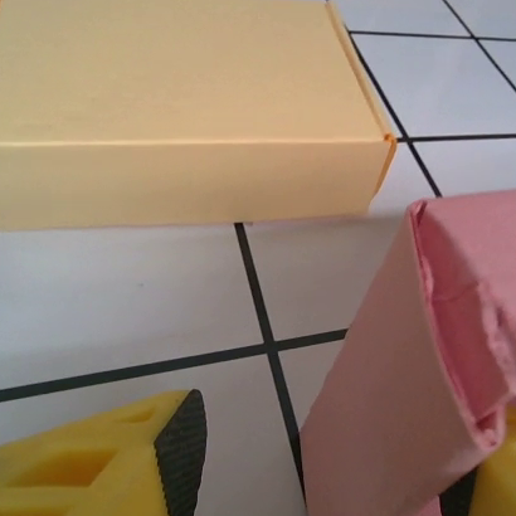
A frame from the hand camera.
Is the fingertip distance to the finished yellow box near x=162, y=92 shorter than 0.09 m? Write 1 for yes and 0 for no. 0
